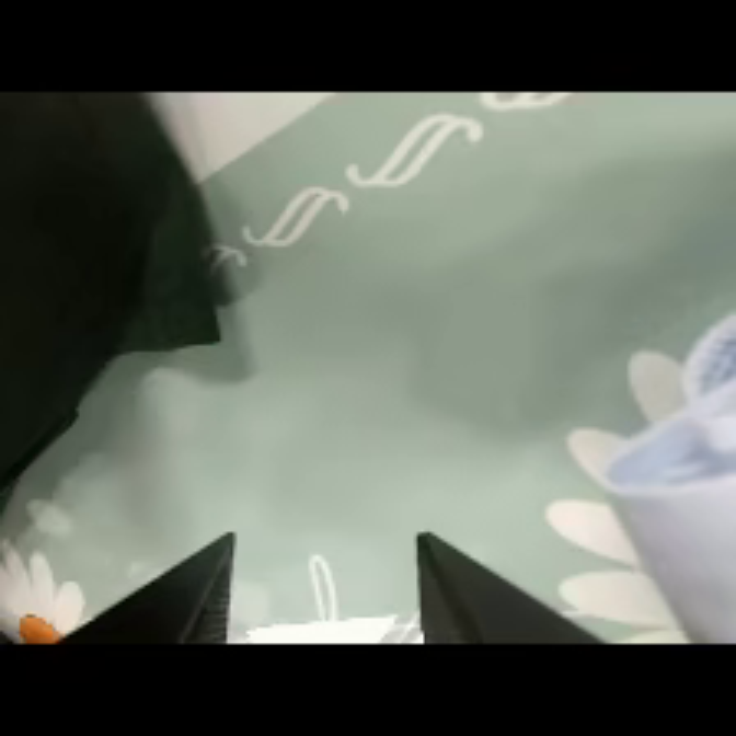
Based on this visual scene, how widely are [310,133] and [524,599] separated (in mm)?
117

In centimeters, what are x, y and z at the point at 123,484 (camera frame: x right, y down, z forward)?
(-7.2, 2.8, 27.6)

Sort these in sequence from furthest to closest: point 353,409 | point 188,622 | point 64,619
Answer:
point 64,619, point 353,409, point 188,622

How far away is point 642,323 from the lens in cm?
15.5

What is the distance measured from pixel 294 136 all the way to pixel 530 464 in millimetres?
99

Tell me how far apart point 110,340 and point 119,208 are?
0.046 metres

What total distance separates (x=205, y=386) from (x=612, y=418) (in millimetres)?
122

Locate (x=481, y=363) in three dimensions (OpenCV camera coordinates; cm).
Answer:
(3.9, -1.1, 18.2)

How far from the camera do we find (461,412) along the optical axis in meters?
0.190

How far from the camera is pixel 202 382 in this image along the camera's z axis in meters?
0.235

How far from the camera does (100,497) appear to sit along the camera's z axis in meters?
0.285

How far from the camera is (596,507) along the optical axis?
0.585ft

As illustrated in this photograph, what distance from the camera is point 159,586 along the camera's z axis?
0.155 m

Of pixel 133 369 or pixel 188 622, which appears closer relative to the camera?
pixel 188 622

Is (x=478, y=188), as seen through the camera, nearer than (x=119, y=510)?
Yes

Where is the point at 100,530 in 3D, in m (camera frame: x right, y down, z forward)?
(-0.085, 0.047, 0.293)

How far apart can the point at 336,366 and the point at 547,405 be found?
5.8 cm

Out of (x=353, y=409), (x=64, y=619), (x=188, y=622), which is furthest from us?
(x=64, y=619)

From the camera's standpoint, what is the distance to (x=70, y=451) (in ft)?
0.928

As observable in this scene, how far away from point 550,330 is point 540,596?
0.245 ft

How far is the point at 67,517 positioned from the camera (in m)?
0.301

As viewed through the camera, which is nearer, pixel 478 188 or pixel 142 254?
pixel 478 188

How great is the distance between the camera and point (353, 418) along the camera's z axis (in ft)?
0.688
